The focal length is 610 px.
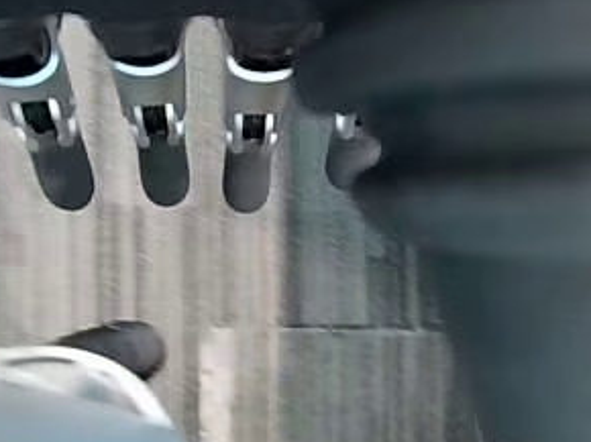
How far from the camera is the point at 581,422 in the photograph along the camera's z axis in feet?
0.20

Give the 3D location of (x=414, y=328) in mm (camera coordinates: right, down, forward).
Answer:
(126, 117, 679)

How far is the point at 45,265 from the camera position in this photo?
1.889 ft

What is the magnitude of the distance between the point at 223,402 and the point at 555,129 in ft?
1.93

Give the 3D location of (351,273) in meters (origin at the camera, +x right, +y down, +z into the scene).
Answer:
(0.058, 0.057, 0.664)

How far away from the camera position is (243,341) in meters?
0.62

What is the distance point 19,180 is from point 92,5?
1.811 ft

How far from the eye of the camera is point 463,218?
5.9 cm

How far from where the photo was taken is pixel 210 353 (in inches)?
23.89

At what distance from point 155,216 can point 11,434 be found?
18.24 inches

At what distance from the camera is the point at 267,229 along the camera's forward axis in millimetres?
641

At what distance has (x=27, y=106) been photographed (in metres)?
0.14

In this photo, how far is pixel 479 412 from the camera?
0.07 meters

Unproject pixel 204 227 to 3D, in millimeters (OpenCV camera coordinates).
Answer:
(-93, 7, 620)

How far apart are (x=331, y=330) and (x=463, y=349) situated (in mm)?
588

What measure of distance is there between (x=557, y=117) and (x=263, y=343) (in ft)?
1.93

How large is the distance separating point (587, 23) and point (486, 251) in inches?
0.81

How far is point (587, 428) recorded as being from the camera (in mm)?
63
